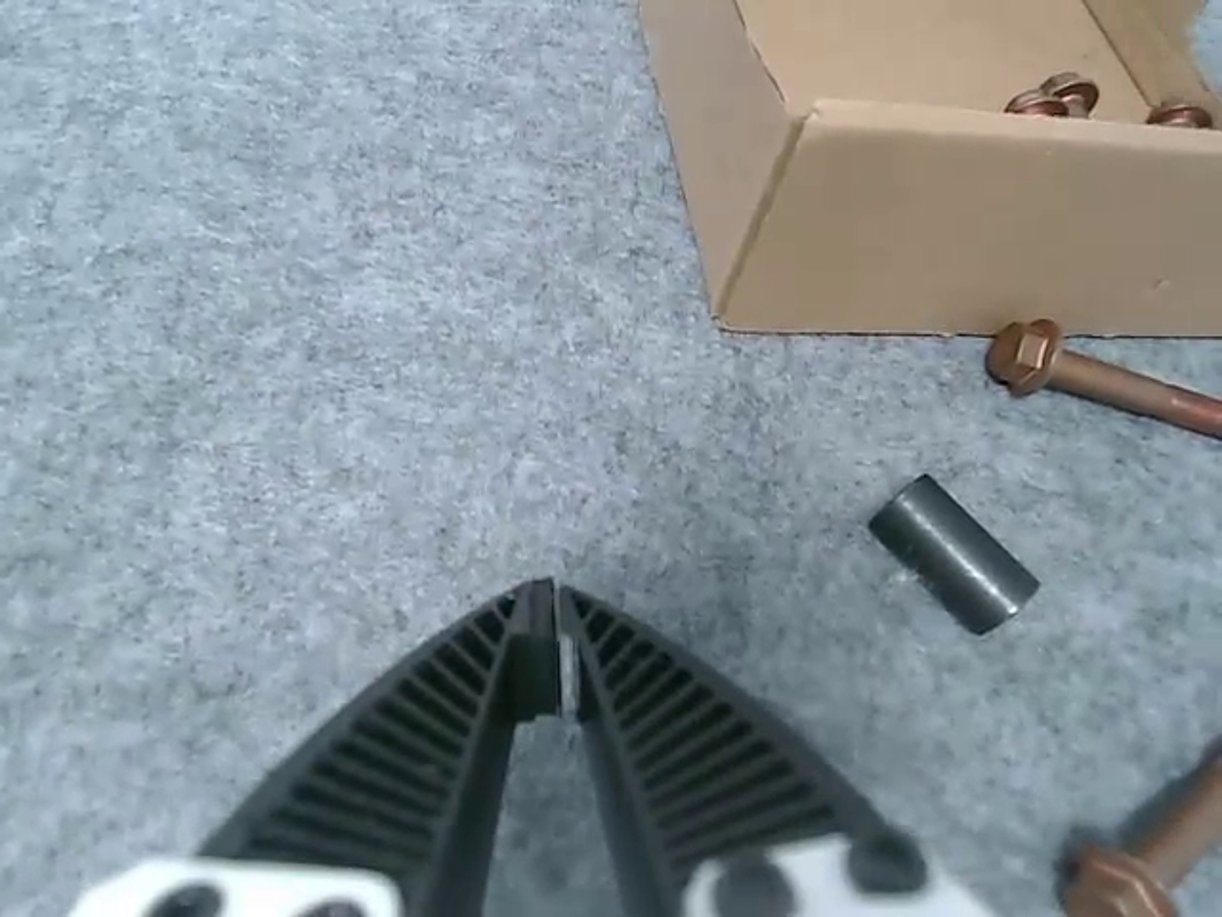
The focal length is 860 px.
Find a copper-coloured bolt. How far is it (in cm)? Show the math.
Position in the image: (1072, 86)
Edges: (1055, 75), (1093, 110)
Size in the image = sqrt((1093 - 1055)^2 + (110 - 75)^2) = 52 px
Real size ≈ 1.7 cm
Depth = focal length * real size / size in the image = 860 * 1.7 / 52 = 28.1 cm
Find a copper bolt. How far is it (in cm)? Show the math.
Position in the image: (1028, 358)
Edges: (990, 349), (1190, 390)
Size in the image = sqrt((1190 - 990)^2 + (390 - 349)^2) = 204 px
Real size ≈ 5.6 cm
Depth = focal length * real size / size in the image = 860 * 5.6 / 204 = 23.6 cm
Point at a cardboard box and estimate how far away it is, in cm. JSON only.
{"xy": [867, 195], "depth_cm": 18.9}
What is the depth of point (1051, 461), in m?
0.224
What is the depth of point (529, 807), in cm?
16.1
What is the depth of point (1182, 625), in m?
0.206
